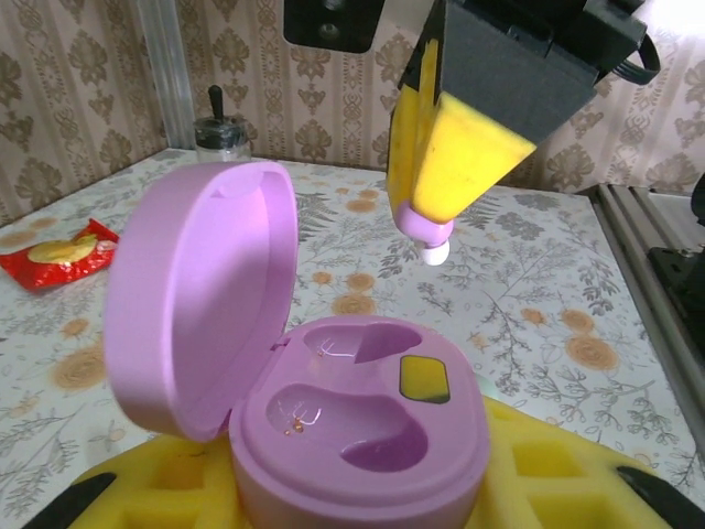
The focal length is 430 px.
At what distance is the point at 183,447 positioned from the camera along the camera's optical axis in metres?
0.069

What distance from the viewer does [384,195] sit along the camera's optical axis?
61.0cm

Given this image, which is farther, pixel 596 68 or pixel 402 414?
pixel 596 68

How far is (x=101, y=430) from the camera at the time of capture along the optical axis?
0.281 meters

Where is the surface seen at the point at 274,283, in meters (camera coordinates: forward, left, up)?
(0.100, 0.019, -0.004)

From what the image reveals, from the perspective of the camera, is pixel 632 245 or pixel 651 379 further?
pixel 632 245

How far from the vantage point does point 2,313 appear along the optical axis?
0.378 metres

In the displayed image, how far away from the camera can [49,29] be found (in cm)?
54.8

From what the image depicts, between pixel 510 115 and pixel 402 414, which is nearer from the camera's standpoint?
pixel 402 414

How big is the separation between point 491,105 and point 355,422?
0.107 meters

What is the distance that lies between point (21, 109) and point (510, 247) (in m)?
0.621

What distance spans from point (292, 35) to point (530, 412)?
0.276 meters

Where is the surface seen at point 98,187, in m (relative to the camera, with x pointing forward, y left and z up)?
(0.617, 0.374, 0.112)

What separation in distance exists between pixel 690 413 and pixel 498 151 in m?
0.289

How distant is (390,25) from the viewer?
62.6 centimetres

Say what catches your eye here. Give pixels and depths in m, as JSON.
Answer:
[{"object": "open lilac charging case", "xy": [364, 423], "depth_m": 0.068}]

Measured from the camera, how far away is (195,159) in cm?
72.6

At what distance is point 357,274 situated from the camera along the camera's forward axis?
440 millimetres
